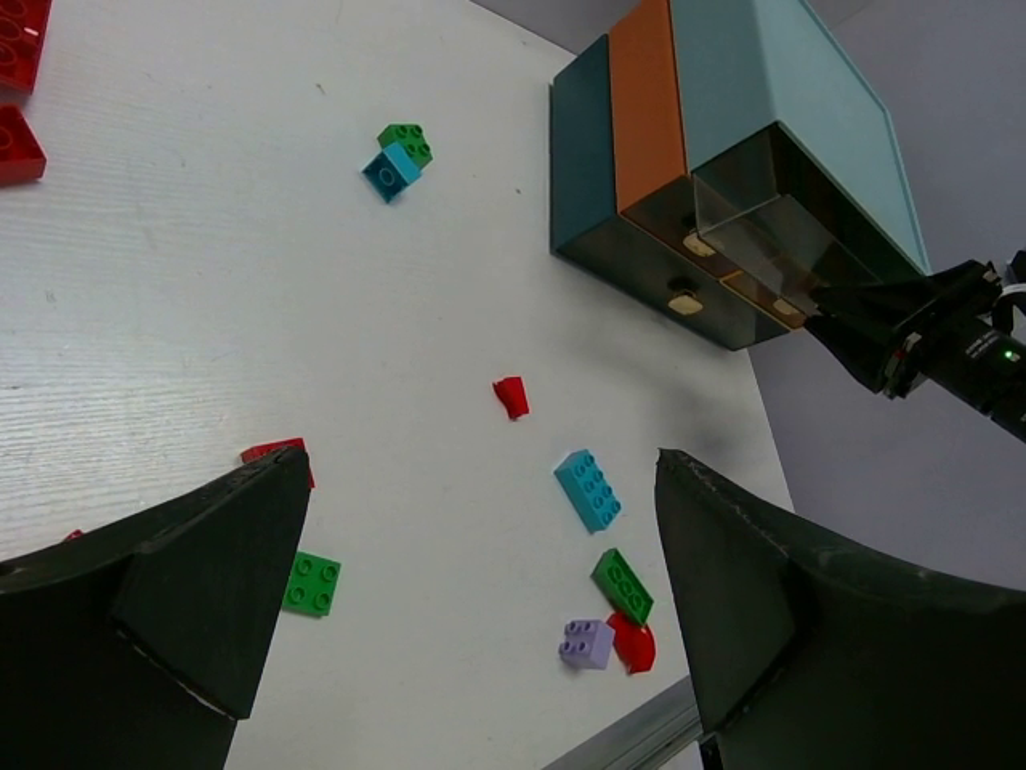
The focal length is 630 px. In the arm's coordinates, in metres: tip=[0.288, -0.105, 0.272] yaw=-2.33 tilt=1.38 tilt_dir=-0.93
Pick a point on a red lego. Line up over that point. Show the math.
Red lego: at (510, 392)
Spot straight below the gripper: (166, 578)
Error right in the image ~ 0.221 m
Error up in the image ~ 0.167 m
Image right, in the arm's axes = (cos(yaw), sin(yaw)) = (cos(-2.33), sin(-2.33)) = (-0.688, -0.725)
Image up, in the arm's axes = (-sin(yaw), cos(yaw)) = (0.725, -0.688)
Move = error right * image right + error up * image up = 0.221 * (-0.688, -0.725) + 0.167 * (0.725, -0.688) = (-0.031, -0.275) m
New position = tip + move = (0.288, -0.105) + (-0.031, -0.275) = (0.257, -0.380) m
Length of the move = sqrt((-0.031)**2 + (-0.275)**2) = 0.277 m
Lined up to begin with (within 0.02 m)? 0.277 >= 0.02, so no
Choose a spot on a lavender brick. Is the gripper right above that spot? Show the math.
Lavender brick: at (585, 648)
Spot straight below the gripper: (166, 578)
Error right in the image ~ 0.292 m
Error up in the image ~ -0.025 m
Image right, in the arm's axes = (cos(yaw), sin(yaw)) = (cos(-2.33), sin(-2.33)) = (-0.688, -0.725)
Image up, in the arm's axes = (-sin(yaw), cos(yaw)) = (0.725, -0.688)
Move = error right * image right + error up * image up = 0.292 * (-0.688, -0.725) + (-0.025) * (0.725, -0.688) = (-0.219, -0.194) m
New position = tip + move = (0.288, -0.105) + (-0.219, -0.194) = (0.069, -0.299) m
Length of the move = sqrt((-0.219)**2 + (-0.194)**2) = 0.293 m
Lined up (within 0.02 m)? 0.293 >= 0.02, so no
